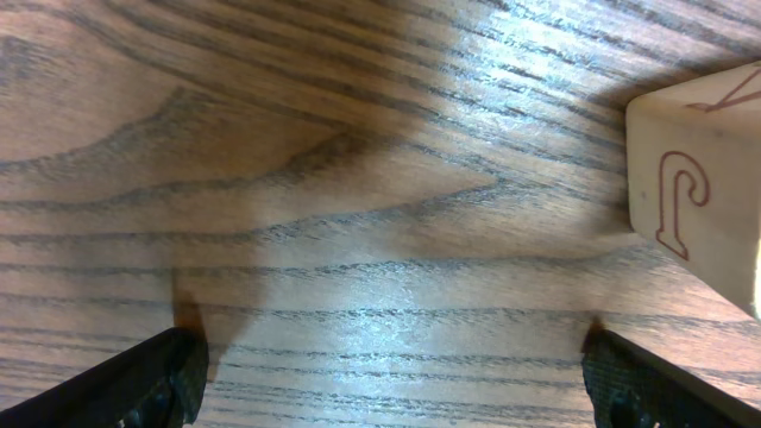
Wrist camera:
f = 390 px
Aiming the end effector at the cream lettered block at pixel (702, 178) requires, in the camera image, a move up.
With respect to the fingers, the cream lettered block at pixel (702, 178) is located on the right.
